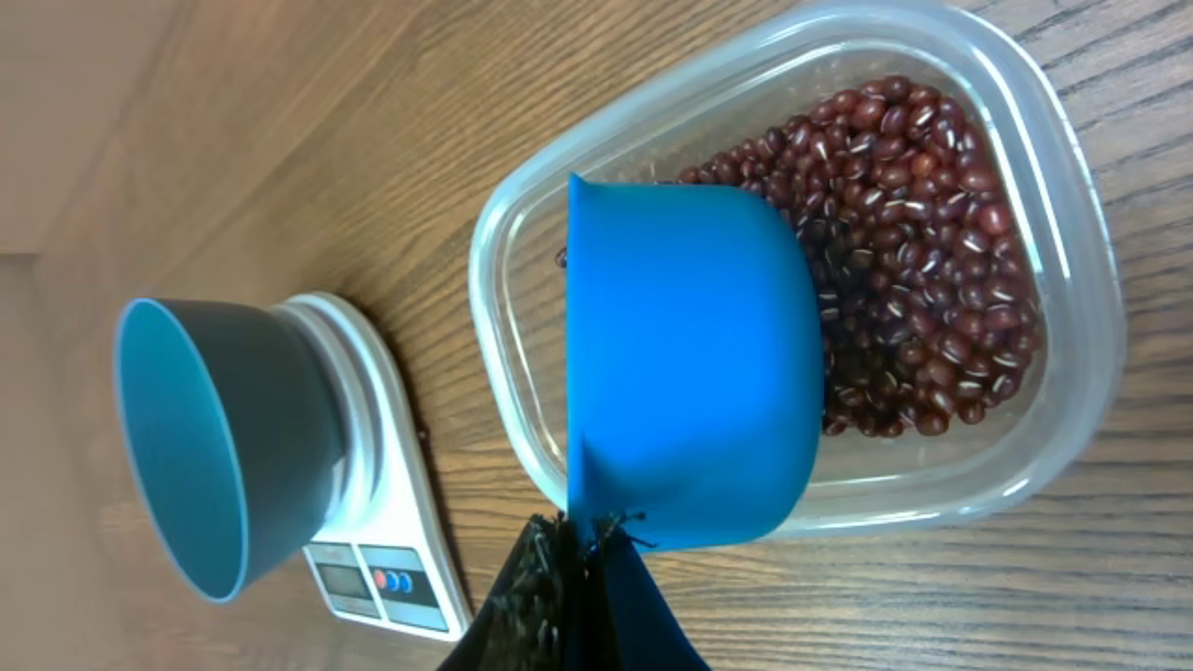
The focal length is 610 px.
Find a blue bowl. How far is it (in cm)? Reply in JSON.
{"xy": [230, 418], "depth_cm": 27.0}
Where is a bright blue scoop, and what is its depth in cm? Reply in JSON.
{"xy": [727, 450], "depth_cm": 10.6}
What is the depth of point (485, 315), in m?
0.198
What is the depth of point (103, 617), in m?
0.903
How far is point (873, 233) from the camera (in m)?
0.153
